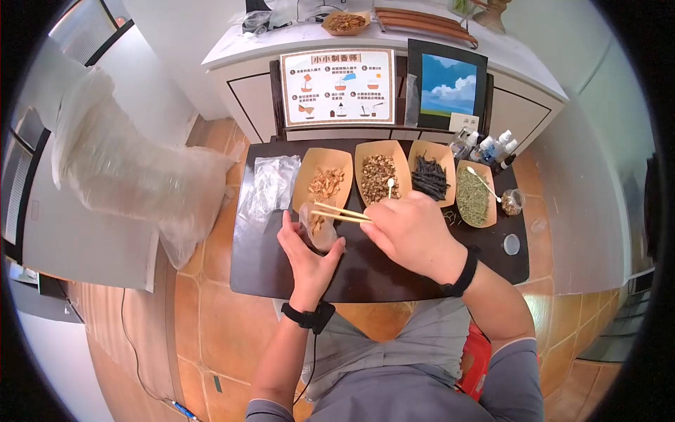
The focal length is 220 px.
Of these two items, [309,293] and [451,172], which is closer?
[309,293]

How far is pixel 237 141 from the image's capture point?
1250mm

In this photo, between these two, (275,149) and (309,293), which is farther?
(275,149)

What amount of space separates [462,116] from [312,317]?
2.040 ft

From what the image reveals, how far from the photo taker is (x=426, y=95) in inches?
18.41

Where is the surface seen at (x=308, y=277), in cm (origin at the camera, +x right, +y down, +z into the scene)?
(-4.1, 12.3, 37.1)

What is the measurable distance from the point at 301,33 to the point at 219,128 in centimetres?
115.2

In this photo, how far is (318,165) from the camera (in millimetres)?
514

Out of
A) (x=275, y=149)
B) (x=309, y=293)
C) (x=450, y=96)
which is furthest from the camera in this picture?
(x=275, y=149)

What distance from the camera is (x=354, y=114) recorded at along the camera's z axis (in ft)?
1.731

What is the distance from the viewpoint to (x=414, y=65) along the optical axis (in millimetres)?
421

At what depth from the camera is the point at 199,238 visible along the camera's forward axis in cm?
105.6

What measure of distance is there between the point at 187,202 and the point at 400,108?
957mm

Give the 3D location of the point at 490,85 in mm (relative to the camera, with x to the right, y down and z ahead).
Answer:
(451, -347, 414)

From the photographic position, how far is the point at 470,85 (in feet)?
1.397

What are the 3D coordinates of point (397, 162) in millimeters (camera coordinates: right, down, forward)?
(156, -105, 481)

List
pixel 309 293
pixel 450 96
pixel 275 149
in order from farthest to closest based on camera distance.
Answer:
pixel 275 149
pixel 450 96
pixel 309 293

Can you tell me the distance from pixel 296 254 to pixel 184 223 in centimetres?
84.4

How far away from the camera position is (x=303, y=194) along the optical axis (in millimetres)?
485

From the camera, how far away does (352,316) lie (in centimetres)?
97.0

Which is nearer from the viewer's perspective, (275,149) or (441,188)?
(441,188)

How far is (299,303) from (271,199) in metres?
0.235

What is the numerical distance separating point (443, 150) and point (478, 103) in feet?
0.666
